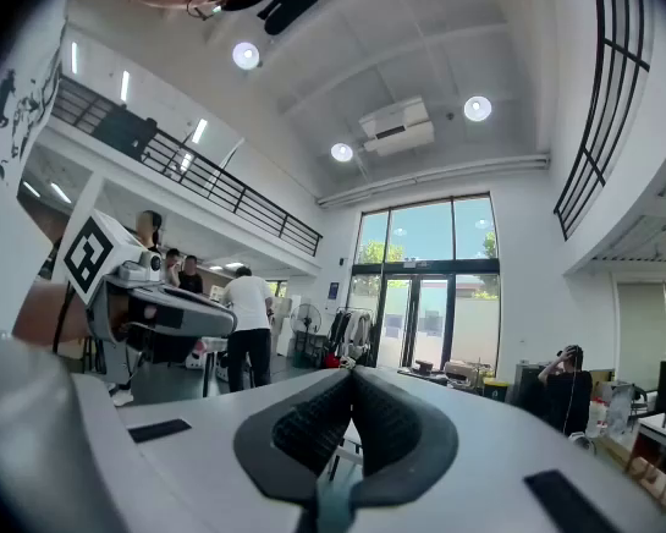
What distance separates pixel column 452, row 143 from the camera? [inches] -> 161.8 inches
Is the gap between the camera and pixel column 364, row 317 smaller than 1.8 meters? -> nope
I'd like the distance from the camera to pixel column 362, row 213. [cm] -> 613.4 centimeters
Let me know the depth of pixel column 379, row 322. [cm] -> 451.9 centimeters
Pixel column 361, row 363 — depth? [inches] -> 160.6 inches
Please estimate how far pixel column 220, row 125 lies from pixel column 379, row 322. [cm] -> 695.1 centimeters
